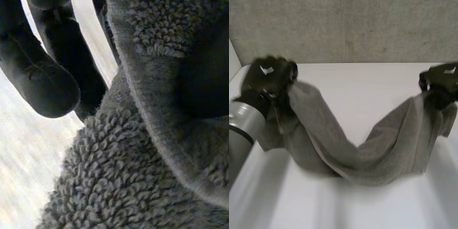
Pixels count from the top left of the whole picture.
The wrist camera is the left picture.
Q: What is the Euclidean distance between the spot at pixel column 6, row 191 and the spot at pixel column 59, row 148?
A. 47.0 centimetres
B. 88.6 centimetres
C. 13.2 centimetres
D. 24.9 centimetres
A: C. 13.2 centimetres
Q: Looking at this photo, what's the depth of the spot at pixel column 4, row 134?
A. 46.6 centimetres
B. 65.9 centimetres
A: B. 65.9 centimetres
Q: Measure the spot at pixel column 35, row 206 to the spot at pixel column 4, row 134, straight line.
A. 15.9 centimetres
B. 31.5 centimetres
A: A. 15.9 centimetres
